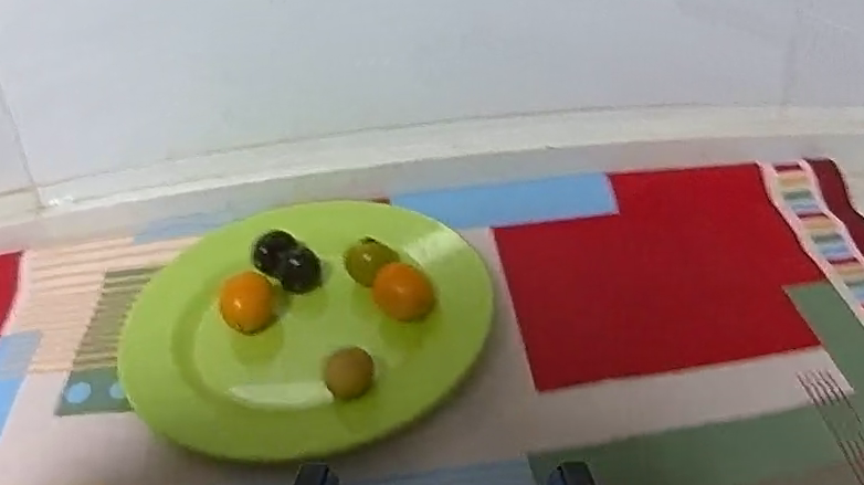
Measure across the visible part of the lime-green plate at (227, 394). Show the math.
Actual span ≈ 21.7 cm
Edge pixels: (125, 391), (487, 271)
Apparent span = √((487 − 125)² + (391 − 271)²) = 381 px
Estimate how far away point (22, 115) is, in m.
0.413
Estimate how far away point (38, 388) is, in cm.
36.6
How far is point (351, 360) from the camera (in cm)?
33.5
